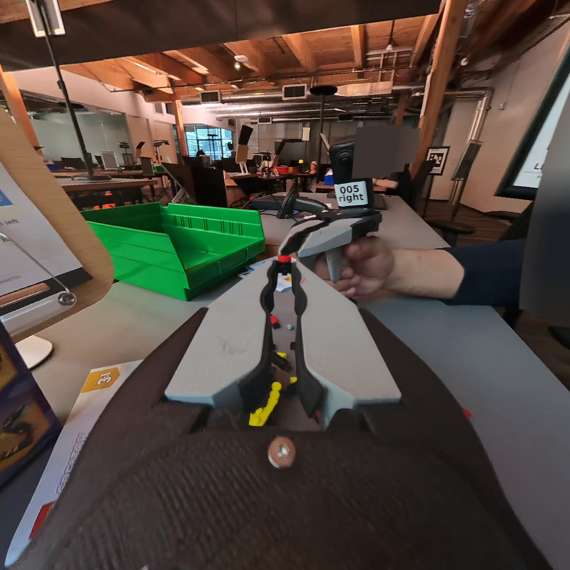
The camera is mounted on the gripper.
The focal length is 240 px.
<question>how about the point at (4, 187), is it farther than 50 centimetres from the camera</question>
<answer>no</answer>
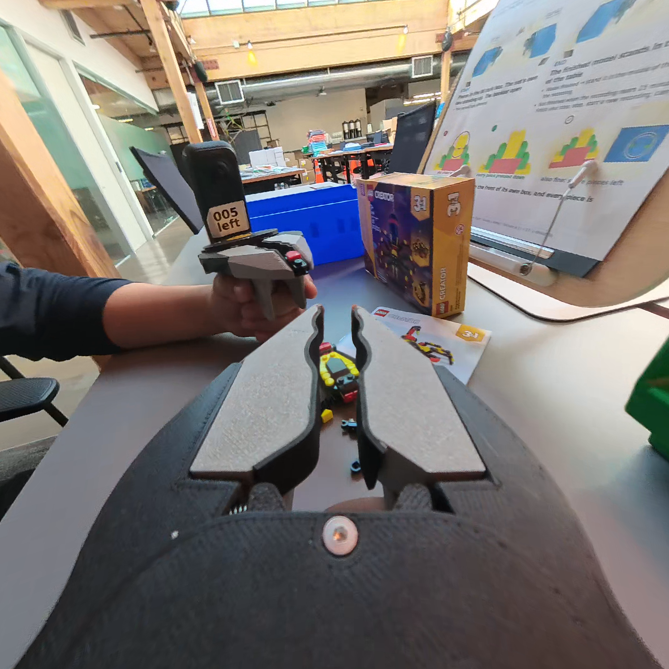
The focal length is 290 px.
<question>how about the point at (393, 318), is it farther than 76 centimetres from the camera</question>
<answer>no</answer>
